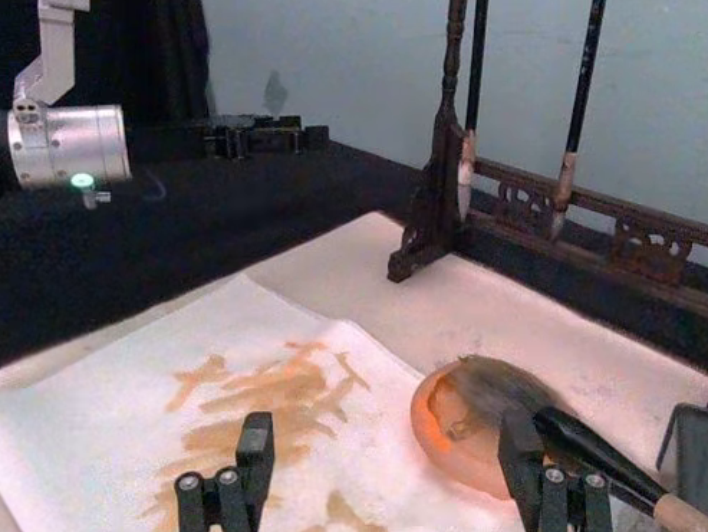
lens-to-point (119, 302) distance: 47.7 centimeters
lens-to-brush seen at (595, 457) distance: 27.1 centimeters
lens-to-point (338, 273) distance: 50.7 centimeters
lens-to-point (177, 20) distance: 95.5 centimeters
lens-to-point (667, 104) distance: 47.7 centimeters
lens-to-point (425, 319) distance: 44.5 centimeters
